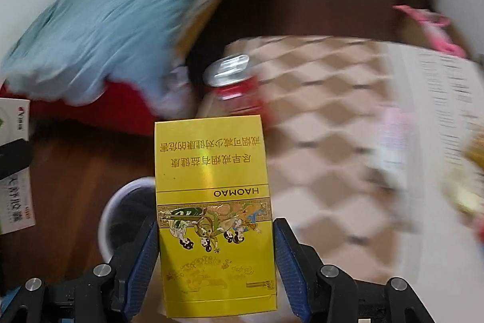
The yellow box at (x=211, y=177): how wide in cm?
5.5
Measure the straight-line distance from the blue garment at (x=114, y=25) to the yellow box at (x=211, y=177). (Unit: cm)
64.5
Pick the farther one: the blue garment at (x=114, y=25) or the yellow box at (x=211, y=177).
blue garment
